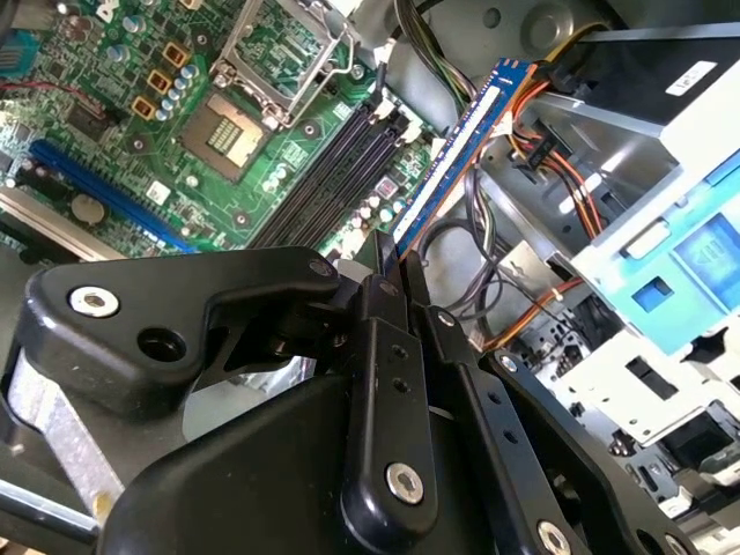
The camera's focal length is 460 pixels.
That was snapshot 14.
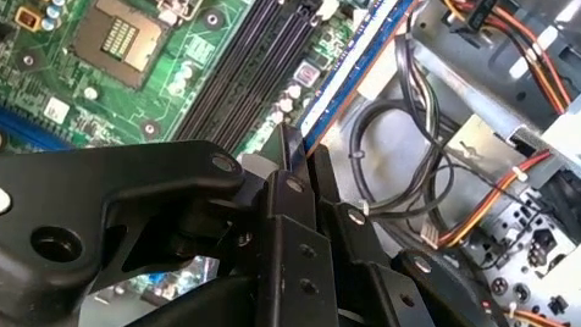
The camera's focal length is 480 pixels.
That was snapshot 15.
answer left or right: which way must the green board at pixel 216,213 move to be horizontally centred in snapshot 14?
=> right
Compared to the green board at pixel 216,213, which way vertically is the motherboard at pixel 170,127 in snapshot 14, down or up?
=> up
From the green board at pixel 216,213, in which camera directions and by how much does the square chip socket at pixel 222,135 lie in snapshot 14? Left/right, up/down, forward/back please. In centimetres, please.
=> 1.1 to the right; 4.4 up; 2.3 back
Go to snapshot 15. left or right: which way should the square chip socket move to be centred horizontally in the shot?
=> right
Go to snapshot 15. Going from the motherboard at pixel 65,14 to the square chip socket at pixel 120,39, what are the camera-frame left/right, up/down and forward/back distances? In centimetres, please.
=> 2.8 to the right; 1.2 down; 0.6 forward
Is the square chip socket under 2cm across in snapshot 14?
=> no
